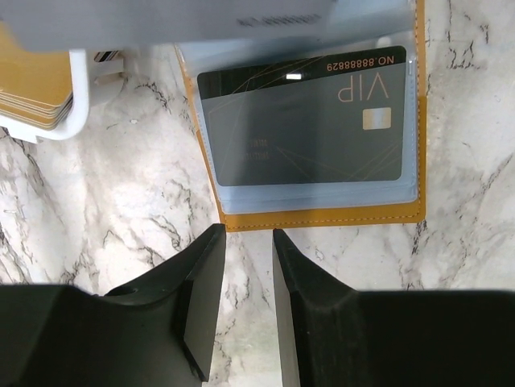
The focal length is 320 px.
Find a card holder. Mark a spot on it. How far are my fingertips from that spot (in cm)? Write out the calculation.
Where the fingertips would meet: at (246, 237), depth ~ 14.9 cm
Card holder: at (311, 128), depth ~ 13.6 cm
Forward = object depth - fingertip depth = 13.6 - 14.9 = -1.3 cm
Right of the fingertips ~ 2.9 cm
Down from the fingertips ~ -4.8 cm
Total distance = sqrt(forward**2 + right**2 + down**2) = sqrt((-1.3)**2 + 2.9**2 + (-4.8)**2) = 5.8 cm
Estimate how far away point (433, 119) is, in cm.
13.5
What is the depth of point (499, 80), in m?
0.123
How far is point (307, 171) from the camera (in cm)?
14.5
